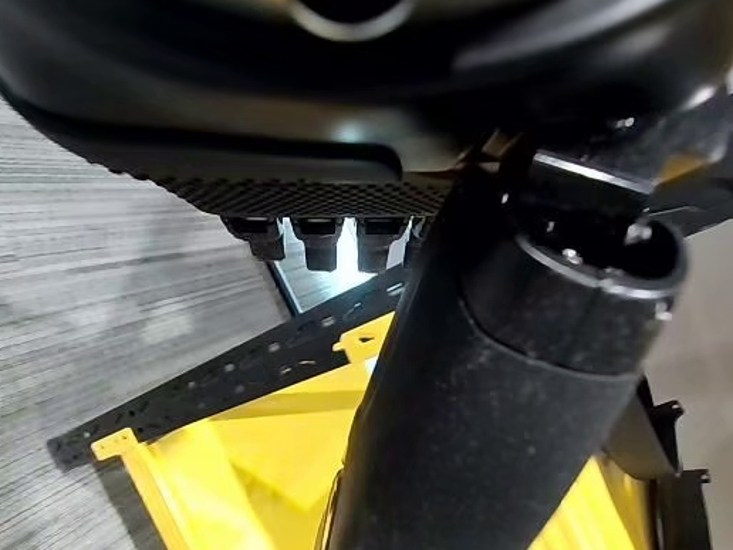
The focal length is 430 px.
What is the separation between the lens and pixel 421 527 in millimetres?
67

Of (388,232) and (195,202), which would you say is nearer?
(195,202)

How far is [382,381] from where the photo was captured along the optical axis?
0.07 metres

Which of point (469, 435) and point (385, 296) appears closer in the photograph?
point (469, 435)

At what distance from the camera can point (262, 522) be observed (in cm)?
50.9

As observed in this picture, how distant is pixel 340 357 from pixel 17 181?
647 millimetres

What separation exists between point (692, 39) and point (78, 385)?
2.392 ft

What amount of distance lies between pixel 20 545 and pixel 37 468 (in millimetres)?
89

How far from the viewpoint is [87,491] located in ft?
1.79

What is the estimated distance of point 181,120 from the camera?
5.2 centimetres

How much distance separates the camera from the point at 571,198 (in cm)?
5.7

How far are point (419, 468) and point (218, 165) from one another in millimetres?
55

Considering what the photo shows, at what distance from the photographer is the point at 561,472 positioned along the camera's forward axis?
62mm

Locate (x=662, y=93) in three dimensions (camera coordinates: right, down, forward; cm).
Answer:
(3.3, -2.0, 5.0)

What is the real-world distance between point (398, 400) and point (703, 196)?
209 mm

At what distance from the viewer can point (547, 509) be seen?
6.5 centimetres

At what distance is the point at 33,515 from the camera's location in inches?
19.42

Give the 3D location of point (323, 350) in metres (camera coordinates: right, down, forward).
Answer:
(-0.033, 0.056, 0.310)

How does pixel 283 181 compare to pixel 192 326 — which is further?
pixel 192 326

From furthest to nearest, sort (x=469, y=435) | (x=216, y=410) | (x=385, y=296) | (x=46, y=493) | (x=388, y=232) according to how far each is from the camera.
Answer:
(x=46, y=493) > (x=216, y=410) > (x=385, y=296) > (x=388, y=232) > (x=469, y=435)

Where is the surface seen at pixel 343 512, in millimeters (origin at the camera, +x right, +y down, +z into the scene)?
(-4, 44, 75)

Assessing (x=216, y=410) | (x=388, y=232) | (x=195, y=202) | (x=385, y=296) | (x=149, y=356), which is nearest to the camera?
(x=195, y=202)
